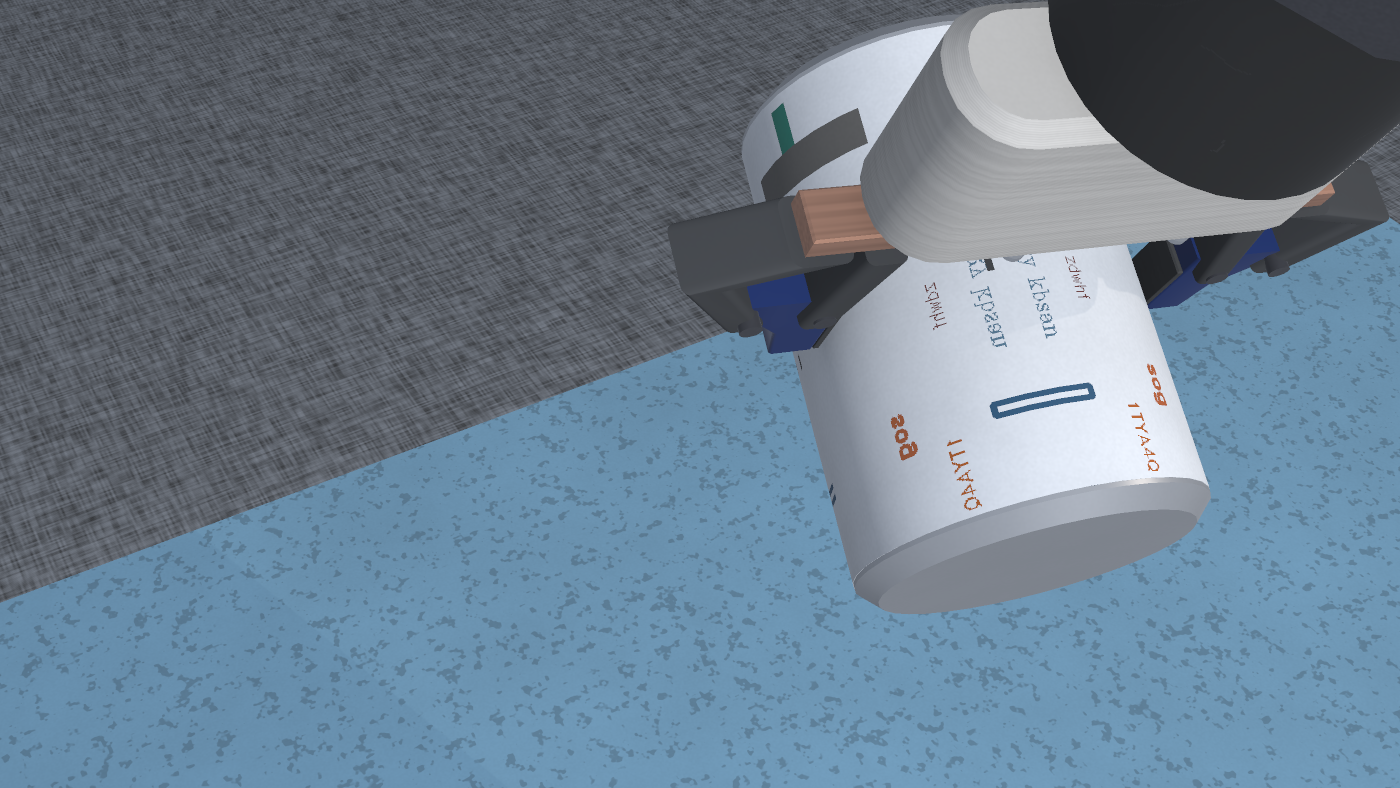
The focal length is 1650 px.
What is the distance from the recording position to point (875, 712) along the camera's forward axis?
0.442 meters

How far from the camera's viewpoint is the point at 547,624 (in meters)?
0.462

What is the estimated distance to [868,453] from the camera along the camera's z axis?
1.060 ft

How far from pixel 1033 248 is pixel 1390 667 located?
0.776ft

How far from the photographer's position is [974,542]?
30.8 centimetres

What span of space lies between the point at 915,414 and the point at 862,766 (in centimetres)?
14.6

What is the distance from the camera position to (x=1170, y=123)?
9.41 inches

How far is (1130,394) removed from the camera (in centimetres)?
31.5

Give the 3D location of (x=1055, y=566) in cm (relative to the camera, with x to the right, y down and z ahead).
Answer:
(7.4, 3.6, 34.2)

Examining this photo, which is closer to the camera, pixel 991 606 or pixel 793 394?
pixel 991 606

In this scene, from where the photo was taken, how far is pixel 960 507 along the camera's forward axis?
308mm

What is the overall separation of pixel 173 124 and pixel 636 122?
22.70 inches

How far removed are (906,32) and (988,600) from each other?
12.3 centimetres

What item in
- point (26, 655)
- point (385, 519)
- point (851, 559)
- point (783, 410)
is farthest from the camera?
point (783, 410)

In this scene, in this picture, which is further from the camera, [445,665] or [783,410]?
[783,410]

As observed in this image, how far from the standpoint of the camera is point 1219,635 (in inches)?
18.27

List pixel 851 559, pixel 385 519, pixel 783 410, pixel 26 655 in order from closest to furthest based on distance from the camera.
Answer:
pixel 851 559 → pixel 26 655 → pixel 385 519 → pixel 783 410

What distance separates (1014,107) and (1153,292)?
114mm

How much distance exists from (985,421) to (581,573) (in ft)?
0.637

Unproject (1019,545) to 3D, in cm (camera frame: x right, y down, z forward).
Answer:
(6.1, 2.9, 31.5)

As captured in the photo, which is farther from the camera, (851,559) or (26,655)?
(26,655)

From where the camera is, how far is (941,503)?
1.016 ft

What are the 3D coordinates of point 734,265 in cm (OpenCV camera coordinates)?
(0.6, -2.3, 29.1)
